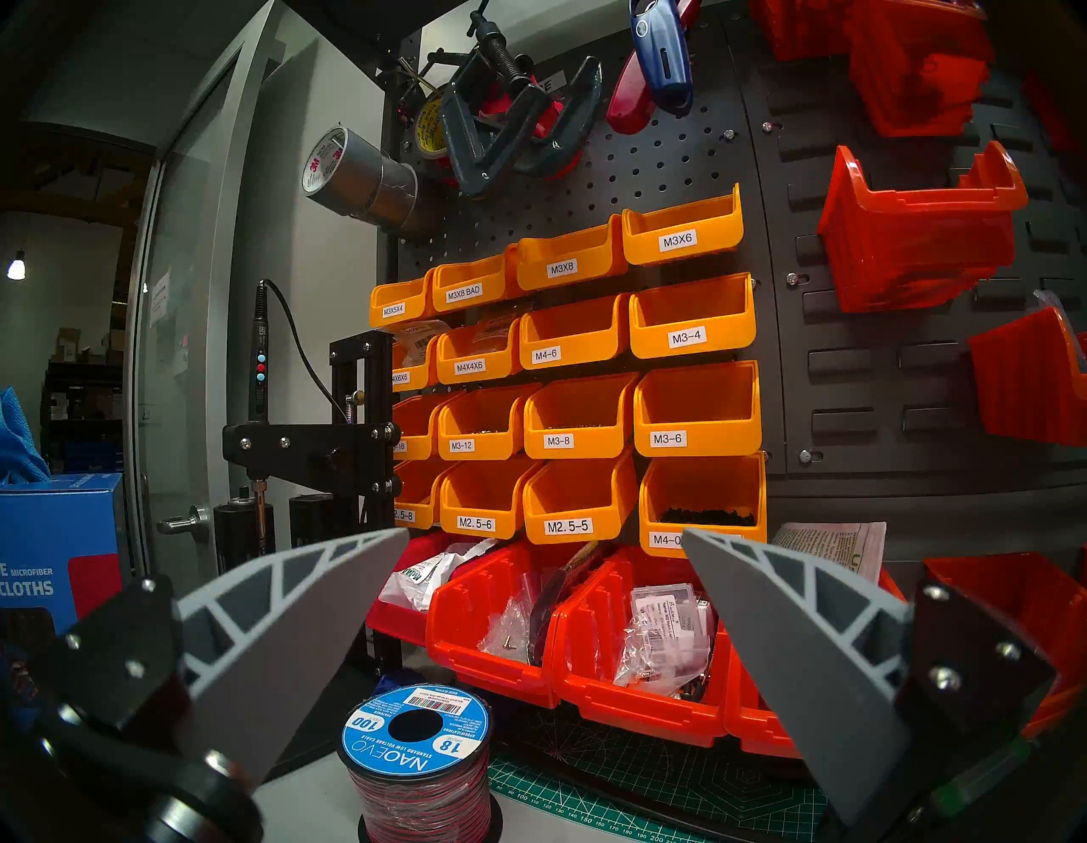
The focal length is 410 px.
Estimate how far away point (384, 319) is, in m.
0.458
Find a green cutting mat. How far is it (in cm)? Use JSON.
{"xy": [575, 800], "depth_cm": 25.5}
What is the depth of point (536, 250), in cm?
38.1
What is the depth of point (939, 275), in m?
0.194
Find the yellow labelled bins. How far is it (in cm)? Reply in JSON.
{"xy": [576, 412], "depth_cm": 40.3}
